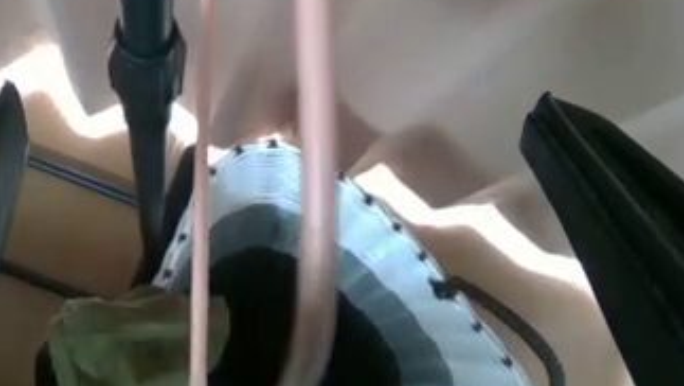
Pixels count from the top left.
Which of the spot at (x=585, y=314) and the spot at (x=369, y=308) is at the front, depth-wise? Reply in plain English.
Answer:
The spot at (x=369, y=308), it seems.
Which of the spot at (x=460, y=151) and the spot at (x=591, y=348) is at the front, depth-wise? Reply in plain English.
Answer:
The spot at (x=460, y=151), it seems.
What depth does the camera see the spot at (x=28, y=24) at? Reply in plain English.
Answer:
Maybe 85.8 cm.
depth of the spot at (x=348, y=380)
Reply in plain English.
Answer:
91.5 cm or so.
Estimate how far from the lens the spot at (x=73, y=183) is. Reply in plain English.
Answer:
95.7 cm, roughly.
